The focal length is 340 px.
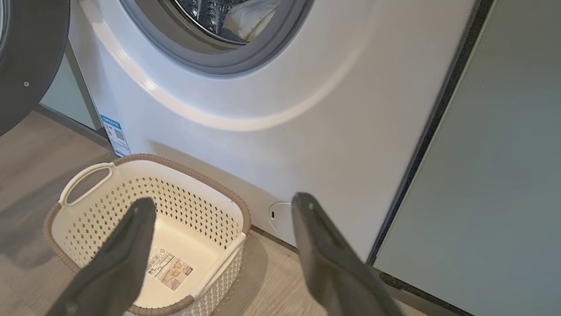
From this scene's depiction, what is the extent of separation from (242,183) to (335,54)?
27.6cm

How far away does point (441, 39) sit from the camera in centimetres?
29.5

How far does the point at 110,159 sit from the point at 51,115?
1.127 ft

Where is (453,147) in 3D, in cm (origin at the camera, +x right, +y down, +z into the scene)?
(16.4, -0.9, 34.9)

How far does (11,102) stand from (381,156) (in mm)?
532

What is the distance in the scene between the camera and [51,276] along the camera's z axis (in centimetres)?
54.2

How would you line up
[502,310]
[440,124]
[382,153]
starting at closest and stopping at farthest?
[440,124] < [382,153] < [502,310]

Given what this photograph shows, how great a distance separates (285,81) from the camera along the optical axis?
41.3 cm

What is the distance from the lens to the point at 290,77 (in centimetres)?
40.8

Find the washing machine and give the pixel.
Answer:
[334,89]

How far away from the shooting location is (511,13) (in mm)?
265

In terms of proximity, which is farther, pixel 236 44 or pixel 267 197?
pixel 267 197

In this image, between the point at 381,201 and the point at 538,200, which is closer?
the point at 538,200

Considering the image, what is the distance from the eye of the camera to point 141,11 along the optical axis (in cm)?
45.9

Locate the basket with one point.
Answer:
[110, 217]

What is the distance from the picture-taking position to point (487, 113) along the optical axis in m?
0.315

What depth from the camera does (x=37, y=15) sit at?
419mm

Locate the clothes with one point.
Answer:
(256, 13)

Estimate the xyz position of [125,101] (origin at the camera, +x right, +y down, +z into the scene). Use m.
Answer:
(-0.291, -0.107, 0.590)

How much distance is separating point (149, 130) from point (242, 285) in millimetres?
334
